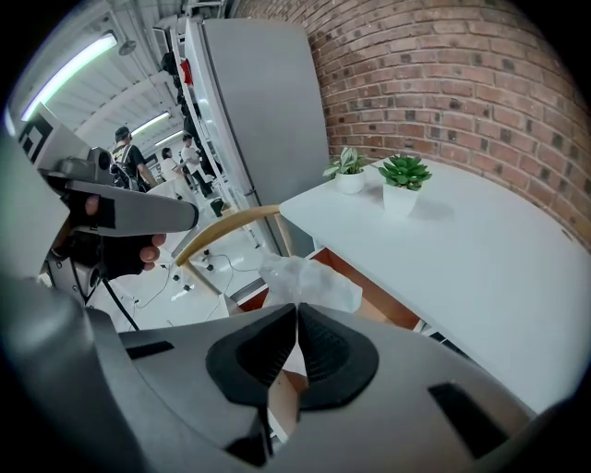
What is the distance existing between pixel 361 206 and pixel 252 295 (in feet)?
1.01

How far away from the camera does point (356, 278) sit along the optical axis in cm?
31.9

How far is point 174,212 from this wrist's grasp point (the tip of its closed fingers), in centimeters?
11.5

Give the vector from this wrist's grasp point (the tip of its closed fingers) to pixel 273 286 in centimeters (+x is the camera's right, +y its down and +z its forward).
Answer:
(-1.5, -0.3, 2.1)

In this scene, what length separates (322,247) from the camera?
38.0 cm

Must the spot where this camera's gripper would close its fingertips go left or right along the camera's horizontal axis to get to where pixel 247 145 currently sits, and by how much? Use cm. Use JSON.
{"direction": "left", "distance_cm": 20.0}

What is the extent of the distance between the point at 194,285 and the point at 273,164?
1.31 m

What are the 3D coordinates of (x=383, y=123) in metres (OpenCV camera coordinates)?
(0.385, -0.498, 0.462)

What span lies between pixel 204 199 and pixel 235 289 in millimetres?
2735

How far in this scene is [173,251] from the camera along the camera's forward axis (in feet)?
2.87

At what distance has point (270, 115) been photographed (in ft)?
1.61

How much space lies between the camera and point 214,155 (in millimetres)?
835

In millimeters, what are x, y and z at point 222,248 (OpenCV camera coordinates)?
(-869, 163, 1492)

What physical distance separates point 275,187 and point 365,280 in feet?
1.90

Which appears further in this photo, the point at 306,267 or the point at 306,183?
the point at 306,183

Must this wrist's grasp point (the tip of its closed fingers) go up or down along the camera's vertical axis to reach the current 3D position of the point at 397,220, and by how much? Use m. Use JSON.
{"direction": "up", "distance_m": 0.075}

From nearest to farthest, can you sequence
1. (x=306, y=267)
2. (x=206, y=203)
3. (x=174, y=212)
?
(x=174, y=212) → (x=306, y=267) → (x=206, y=203)

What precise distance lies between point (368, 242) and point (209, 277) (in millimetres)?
1462

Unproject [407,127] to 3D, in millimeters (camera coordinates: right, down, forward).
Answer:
(450, -440, 390)

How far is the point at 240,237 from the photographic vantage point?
1.58 meters

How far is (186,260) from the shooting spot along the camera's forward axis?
0.36 meters

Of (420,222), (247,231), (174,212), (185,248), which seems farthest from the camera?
(247,231)

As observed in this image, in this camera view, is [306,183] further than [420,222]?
Yes

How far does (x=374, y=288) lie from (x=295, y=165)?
0.65 m

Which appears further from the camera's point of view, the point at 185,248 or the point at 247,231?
the point at 247,231

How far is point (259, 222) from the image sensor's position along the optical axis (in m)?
0.70

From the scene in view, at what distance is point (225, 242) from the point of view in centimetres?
157.4
